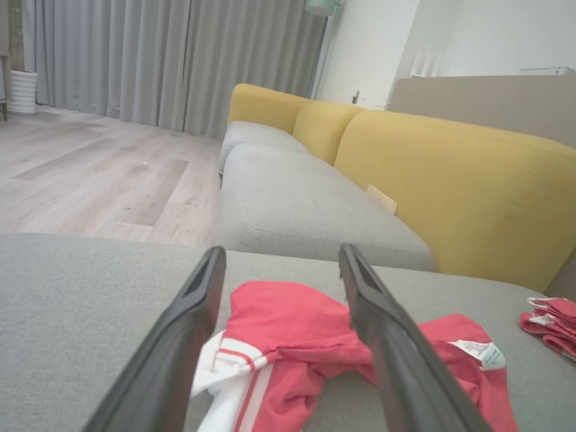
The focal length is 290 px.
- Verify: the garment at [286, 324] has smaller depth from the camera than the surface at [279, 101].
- yep
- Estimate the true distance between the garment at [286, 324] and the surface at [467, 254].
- approximately 0.70 meters
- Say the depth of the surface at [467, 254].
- approximately 0.76 meters
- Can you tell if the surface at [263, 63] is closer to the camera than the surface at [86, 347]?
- nope
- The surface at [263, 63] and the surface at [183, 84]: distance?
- approximately 0.93 meters
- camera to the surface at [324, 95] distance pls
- approximately 3.11 meters
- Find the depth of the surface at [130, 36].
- approximately 3.06 meters
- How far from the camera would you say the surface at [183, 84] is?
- approximately 3.34 meters
